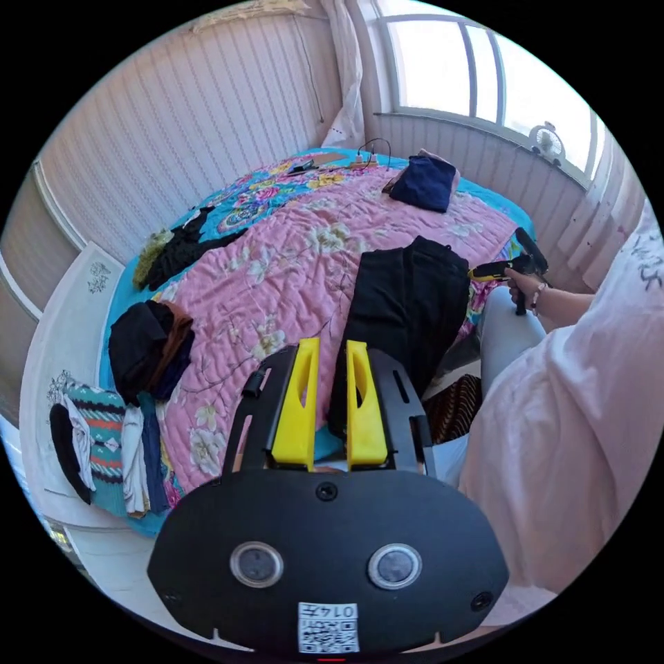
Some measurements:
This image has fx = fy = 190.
distance camera the point at 181,319
[inches]
19
please estimate depth for the point at 274,317
[inches]
19
Along the camera's depth axis, how much farther is the point at 347,173 than the point at 371,432? [inches]
33
The point at 230,198 or the point at 382,189: which one is nearer the camera?
point at 382,189
how far away is the point at 360,227 from the camera in this shot
[inches]
24
Tell me how far it is between the point at 230,198 and the point at 371,432. [inches]
64
dist the point at 360,227 to the point at 181,319? [inches]
26
